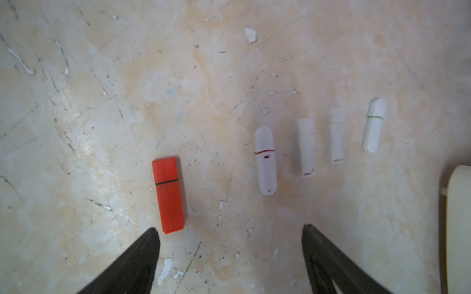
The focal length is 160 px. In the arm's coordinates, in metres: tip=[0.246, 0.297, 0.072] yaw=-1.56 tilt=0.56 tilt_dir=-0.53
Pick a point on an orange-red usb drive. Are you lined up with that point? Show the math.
Orange-red usb drive: pixel (168, 195)
Spot straight below the gripper: (211, 202)
Error right in the image ~ -0.036 m
Error up in the image ~ 0.011 m
Image right, in the arm's axes = (cos(yaw), sin(yaw)) = (cos(-1.56), sin(-1.56)) = (0.011, -1.000)
Image up, in the arm's axes = (-sin(yaw), cos(yaw)) = (1.000, 0.011)
Move = error right * image right + error up * image up = -0.036 * (0.011, -1.000) + 0.011 * (1.000, 0.011) = (0.011, 0.036) m
Target = tip + move = (0.246, 0.297) + (0.011, 0.036) = (0.257, 0.333) m
Distance to move = sqrt(0.011**2 + 0.036**2) = 0.038 m
Lined up (within 0.02 m)? 0.038 >= 0.02, so no
